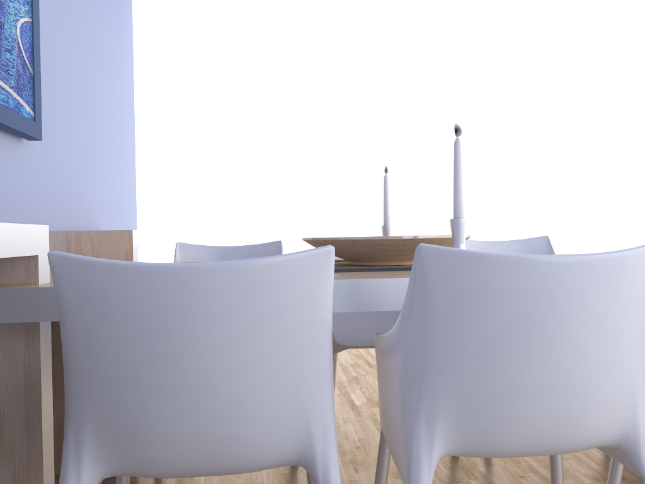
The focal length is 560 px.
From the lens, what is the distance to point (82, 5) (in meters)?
2.90

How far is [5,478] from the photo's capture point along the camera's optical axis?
44.4 inches

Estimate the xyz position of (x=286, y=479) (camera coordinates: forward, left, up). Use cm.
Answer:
(186, 12, -79)

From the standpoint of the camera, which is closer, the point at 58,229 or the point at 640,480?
the point at 640,480

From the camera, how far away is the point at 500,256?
87 centimetres

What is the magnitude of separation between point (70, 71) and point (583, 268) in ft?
8.51

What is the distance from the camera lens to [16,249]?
103cm

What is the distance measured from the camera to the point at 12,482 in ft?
3.70

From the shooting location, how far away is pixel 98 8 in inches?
126

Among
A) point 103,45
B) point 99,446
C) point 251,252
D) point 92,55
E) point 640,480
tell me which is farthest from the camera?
point 103,45

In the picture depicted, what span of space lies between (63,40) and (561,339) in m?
2.59

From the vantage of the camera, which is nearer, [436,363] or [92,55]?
[436,363]

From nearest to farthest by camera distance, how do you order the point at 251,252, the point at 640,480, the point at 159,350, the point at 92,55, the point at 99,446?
the point at 159,350 → the point at 99,446 → the point at 640,480 → the point at 251,252 → the point at 92,55

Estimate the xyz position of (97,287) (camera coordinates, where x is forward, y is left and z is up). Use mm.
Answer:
(824, 331, -66)

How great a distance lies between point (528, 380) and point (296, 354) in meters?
0.38

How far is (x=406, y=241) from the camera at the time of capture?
142 cm

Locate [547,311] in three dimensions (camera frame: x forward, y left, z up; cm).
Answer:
(88, -36, -11)

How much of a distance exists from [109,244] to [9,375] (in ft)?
2.83

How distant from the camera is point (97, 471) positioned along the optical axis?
0.90 metres

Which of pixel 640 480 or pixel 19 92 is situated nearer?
pixel 640 480

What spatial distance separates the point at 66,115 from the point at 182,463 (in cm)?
222

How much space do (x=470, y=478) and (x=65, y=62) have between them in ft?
8.15

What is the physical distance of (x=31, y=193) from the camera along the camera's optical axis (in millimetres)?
2219
